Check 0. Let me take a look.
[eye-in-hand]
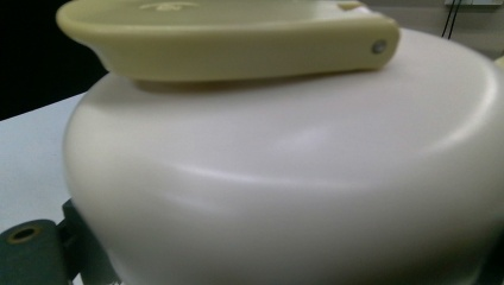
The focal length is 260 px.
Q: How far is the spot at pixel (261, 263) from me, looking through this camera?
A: 0.042 metres
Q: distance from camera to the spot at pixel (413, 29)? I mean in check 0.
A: 1.061 metres
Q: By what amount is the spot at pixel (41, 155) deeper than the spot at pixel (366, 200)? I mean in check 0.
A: 0.194 metres
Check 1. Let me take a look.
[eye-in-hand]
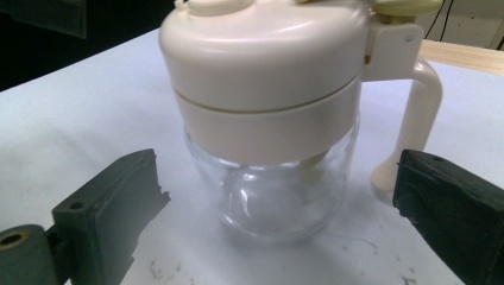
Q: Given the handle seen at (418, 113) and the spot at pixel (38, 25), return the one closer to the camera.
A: the handle seen at (418, 113)
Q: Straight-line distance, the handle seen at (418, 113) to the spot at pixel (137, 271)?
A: 0.166 metres
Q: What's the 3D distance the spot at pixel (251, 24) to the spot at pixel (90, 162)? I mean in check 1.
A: 0.199 metres
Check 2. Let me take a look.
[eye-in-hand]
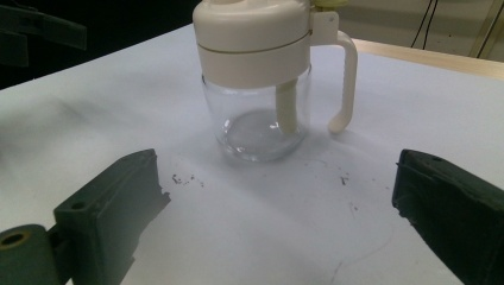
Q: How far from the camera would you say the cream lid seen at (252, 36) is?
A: 0.146 metres
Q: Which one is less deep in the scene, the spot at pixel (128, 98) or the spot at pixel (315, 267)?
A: the spot at pixel (315, 267)
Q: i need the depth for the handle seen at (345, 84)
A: 0.197 metres
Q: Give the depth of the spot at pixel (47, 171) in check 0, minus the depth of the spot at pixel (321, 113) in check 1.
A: 0.131 metres
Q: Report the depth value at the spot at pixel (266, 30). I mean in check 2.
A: 0.145 metres
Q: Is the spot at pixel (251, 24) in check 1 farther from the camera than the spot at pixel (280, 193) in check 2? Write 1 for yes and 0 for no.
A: 0
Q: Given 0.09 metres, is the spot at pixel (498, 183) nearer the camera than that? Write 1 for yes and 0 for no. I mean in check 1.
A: 0
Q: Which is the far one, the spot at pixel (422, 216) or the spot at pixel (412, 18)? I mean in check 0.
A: the spot at pixel (412, 18)
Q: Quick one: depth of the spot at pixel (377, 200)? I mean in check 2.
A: 0.173 metres
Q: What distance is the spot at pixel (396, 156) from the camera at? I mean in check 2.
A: 0.201 metres
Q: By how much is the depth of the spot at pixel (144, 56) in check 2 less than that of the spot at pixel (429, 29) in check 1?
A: 0.700 metres
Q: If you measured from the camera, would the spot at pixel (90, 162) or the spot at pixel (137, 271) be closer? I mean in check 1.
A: the spot at pixel (137, 271)
